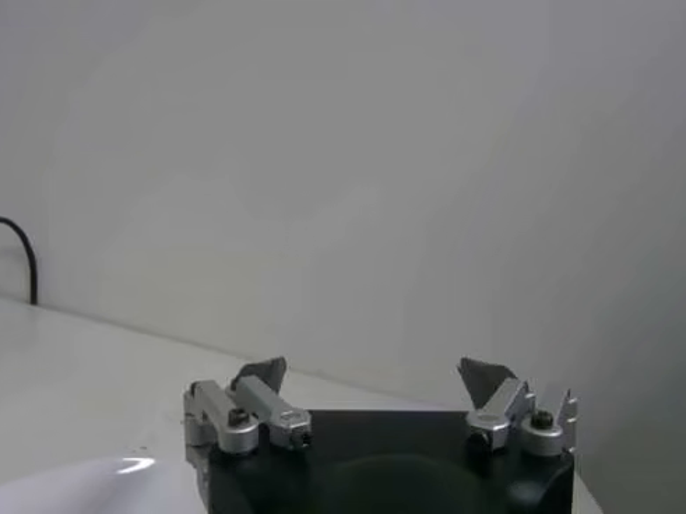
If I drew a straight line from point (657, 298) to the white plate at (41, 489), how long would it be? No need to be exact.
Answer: 529 millimeters
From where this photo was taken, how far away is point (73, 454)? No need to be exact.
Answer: 322 millimeters
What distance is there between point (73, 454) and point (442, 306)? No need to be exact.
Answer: 348 millimeters
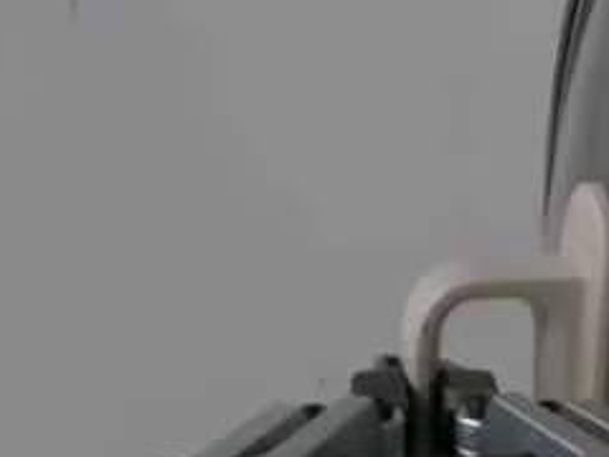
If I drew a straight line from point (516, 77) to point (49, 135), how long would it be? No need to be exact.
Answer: 270 millimeters
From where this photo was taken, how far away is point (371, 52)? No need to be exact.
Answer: 473 millimeters
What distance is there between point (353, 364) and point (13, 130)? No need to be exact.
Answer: 240 millimeters
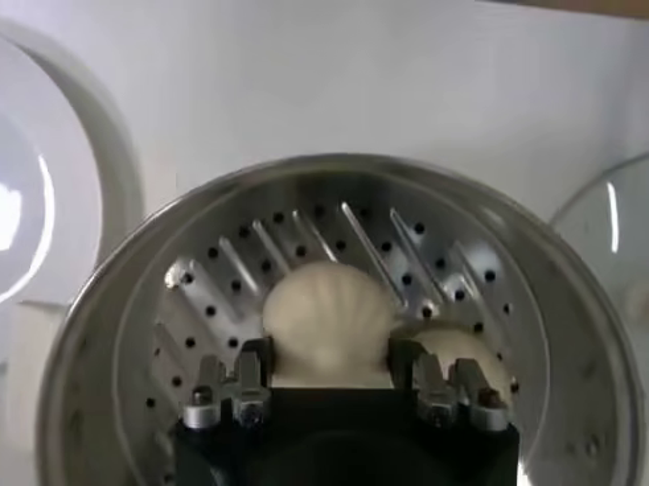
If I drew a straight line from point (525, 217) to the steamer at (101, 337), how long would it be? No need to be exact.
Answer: 224 millimeters
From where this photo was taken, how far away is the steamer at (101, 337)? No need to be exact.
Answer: 236 millimeters
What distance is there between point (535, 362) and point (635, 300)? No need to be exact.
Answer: 200 millimeters
